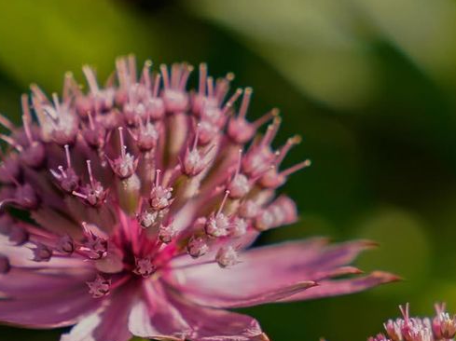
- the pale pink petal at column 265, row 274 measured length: 0.6 in
